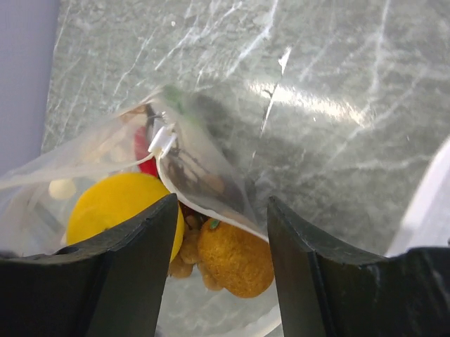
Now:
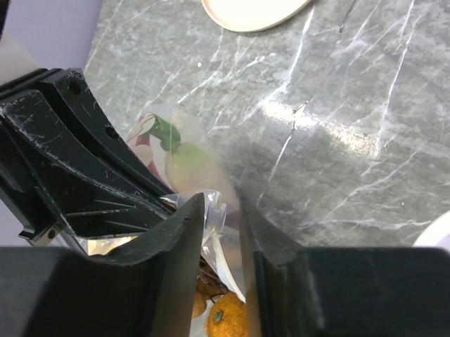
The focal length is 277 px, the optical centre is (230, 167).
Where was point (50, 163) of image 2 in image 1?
out of view
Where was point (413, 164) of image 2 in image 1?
[416, 93]
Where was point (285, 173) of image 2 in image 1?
[276, 126]
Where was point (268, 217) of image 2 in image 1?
[263, 176]
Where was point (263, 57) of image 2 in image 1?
[240, 2]
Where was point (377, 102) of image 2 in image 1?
[370, 31]
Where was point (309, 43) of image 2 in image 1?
out of view
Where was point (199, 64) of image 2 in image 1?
[173, 23]
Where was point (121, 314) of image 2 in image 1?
on the gripper
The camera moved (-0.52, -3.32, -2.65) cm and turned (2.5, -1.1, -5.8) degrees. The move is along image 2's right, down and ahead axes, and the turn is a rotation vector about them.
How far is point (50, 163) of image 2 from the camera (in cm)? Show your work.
Same point in image 1: out of view, so can't triangulate
Depth by eye ≈ 15.8 cm
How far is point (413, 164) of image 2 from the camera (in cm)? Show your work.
Same point in image 1: (416, 93)
Lens distortion: small
Without the rotation = (416, 93) rotated by (-2.5, 1.1, 5.8) degrees = (428, 124)
Shift in y = 124 - 164 = -40 px
Pixels from centre = 124 - 167 = -43 px
Depth = (focal length * move down - pixels from centre * move ahead) / shift = (277 * (-3.32) - (-43) * (-2.65)) / (-40) = (-919.64 - 113.95) / (-40) = -1033.59 / (-40) = 25.8 cm
